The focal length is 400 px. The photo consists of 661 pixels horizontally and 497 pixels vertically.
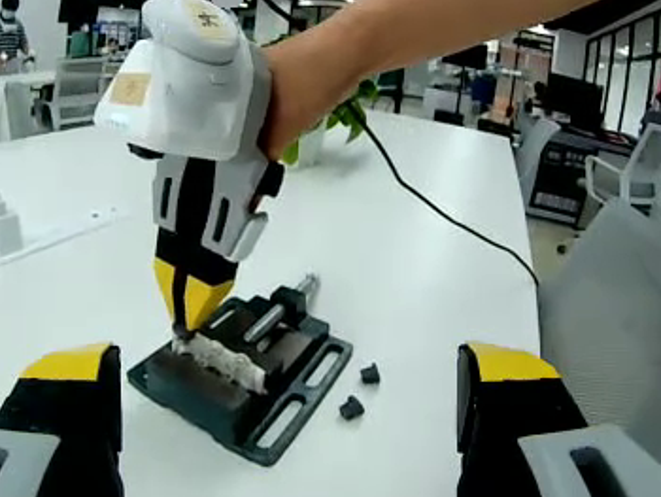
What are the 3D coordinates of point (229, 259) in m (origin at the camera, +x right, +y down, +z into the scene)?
(-0.059, 0.007, 0.232)

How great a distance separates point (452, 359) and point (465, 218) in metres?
0.404

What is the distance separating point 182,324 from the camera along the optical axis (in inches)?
10.44

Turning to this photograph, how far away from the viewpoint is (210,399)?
0.242 m

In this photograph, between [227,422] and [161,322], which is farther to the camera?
[161,322]

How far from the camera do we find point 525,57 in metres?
5.301

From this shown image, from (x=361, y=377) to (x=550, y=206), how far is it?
2.961 m

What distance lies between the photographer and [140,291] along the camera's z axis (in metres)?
0.396

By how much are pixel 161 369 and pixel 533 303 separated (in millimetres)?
442

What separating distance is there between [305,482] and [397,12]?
30.2cm

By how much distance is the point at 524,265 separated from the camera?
567mm

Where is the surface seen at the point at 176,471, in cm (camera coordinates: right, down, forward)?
(-9.6, 15.6, 22.5)

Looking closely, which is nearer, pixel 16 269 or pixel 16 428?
pixel 16 428

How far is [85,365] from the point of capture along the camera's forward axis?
86mm

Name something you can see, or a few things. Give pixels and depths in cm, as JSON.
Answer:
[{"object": "vials", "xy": [221, 348], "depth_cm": 27.8}, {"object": "vise", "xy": [240, 392], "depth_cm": 24.9}, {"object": "stoppers", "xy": [354, 405], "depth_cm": 29.7}]

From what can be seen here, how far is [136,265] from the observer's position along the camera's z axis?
43.8 cm

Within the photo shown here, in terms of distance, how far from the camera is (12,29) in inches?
103.40

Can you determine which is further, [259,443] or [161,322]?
[161,322]
